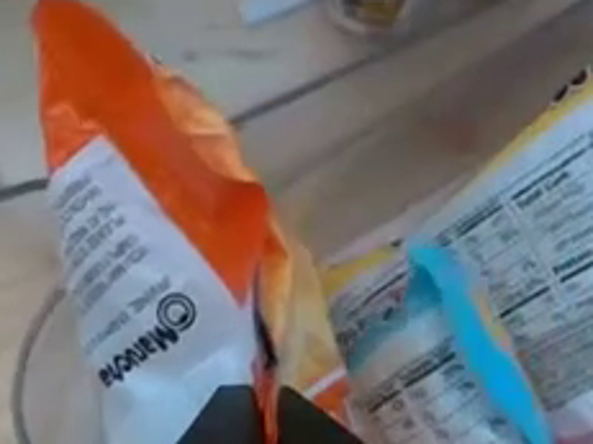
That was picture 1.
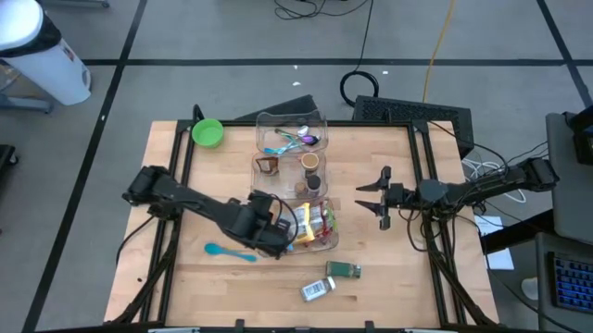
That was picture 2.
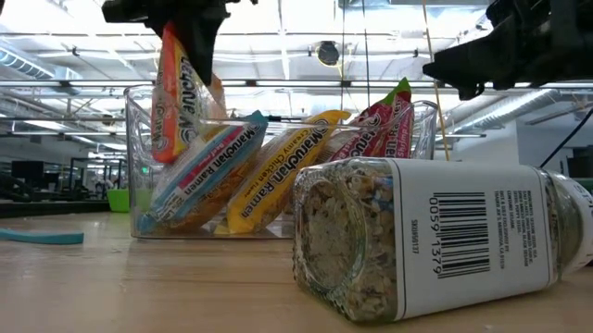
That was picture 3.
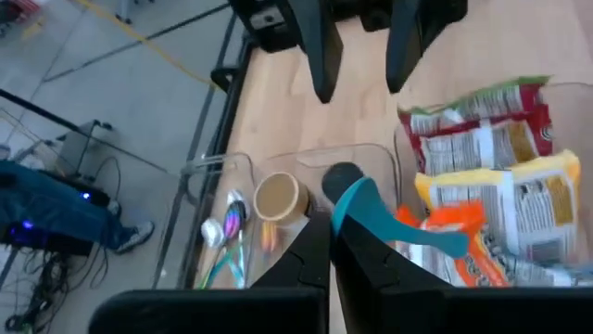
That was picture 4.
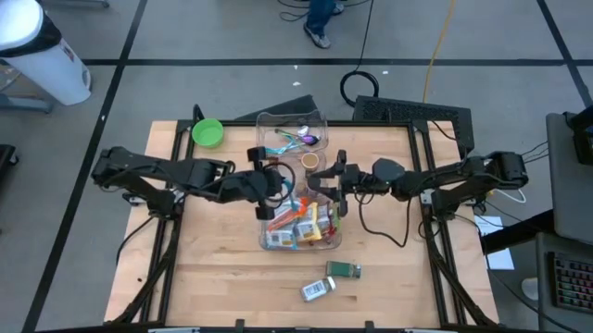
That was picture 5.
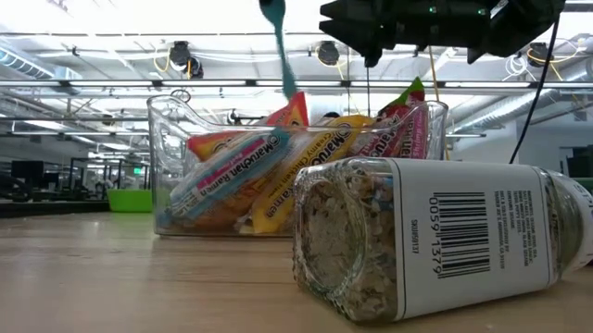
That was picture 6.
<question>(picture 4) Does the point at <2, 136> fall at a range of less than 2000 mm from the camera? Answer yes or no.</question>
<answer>no</answer>
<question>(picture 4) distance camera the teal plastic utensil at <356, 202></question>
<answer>Roughly 113 mm.</answer>
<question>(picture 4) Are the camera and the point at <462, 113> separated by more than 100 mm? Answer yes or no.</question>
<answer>yes</answer>
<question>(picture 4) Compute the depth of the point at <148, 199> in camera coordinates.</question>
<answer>Looks like 2021 mm.</answer>
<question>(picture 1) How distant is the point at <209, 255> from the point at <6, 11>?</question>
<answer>That's roughly 225 mm.</answer>
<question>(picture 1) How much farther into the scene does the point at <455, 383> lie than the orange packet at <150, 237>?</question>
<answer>by 66 mm</answer>
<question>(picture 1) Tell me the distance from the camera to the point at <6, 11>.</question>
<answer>Maybe 295 mm.</answer>
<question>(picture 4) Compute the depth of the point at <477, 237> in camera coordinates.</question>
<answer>The camera is 234 mm from the point at <477, 237>.</answer>
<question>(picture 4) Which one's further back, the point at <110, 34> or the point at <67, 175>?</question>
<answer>The point at <110, 34> is deeper.</answer>
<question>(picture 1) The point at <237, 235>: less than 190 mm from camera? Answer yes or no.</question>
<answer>yes</answer>
